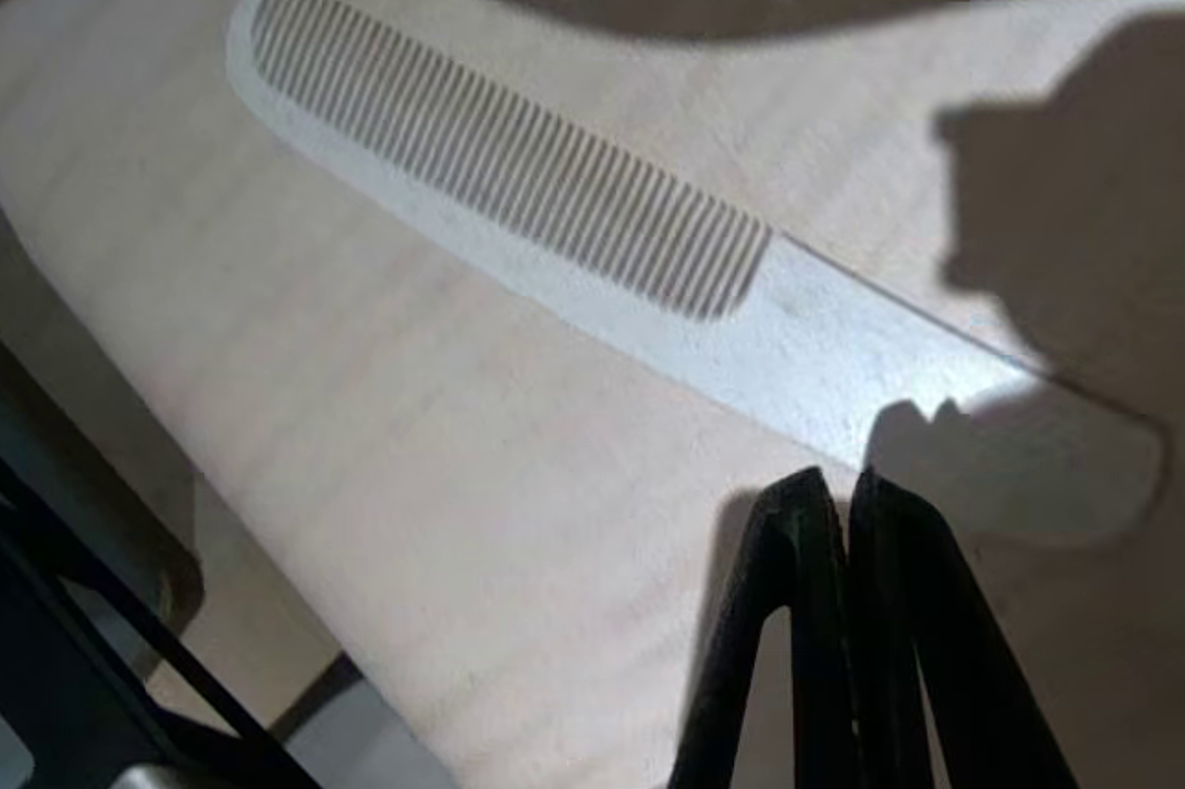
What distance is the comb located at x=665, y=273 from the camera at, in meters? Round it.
0.18 m or so.
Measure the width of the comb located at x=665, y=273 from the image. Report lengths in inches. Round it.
About 1 in, judging by the image.
